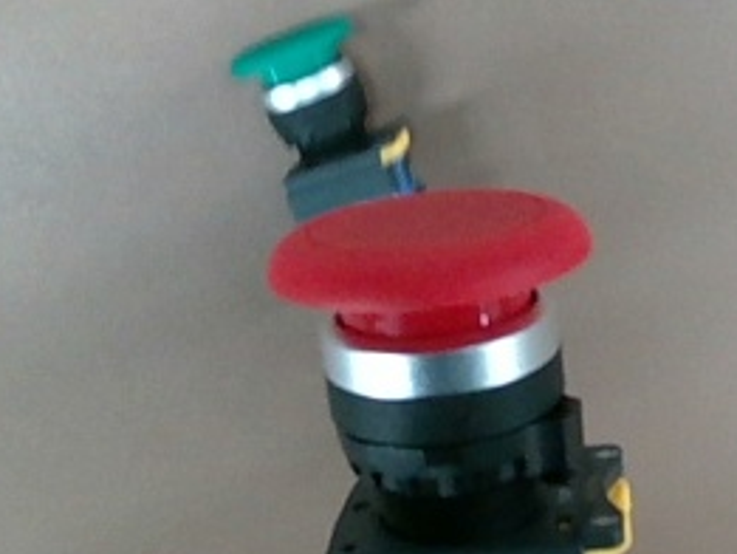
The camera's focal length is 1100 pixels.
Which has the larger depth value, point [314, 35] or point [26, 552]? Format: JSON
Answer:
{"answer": "point [26, 552]"}
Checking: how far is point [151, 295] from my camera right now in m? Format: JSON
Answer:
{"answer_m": 0.39}
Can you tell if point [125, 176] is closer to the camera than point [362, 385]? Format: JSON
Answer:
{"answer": false}
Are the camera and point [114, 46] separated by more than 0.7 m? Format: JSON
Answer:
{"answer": false}
